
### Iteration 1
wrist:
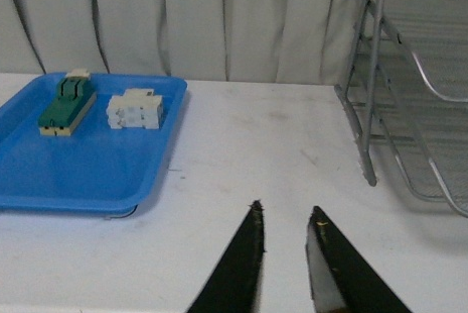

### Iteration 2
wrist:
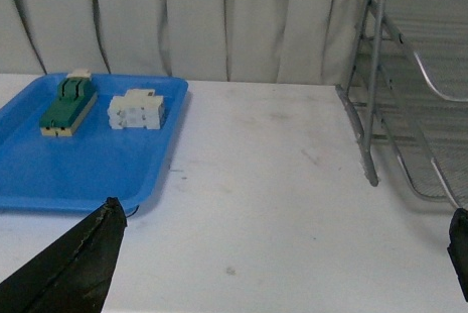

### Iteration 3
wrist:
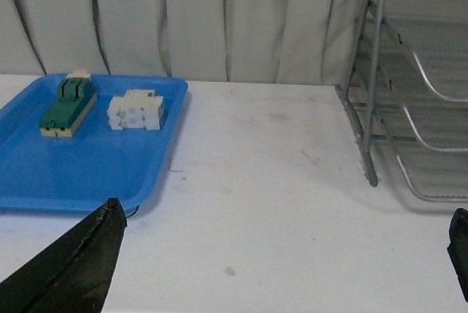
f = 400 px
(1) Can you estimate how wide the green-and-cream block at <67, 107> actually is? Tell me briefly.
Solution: Roughly 5.2 cm.
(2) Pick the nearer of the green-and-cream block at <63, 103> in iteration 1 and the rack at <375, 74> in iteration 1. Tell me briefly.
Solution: The rack is nearer.
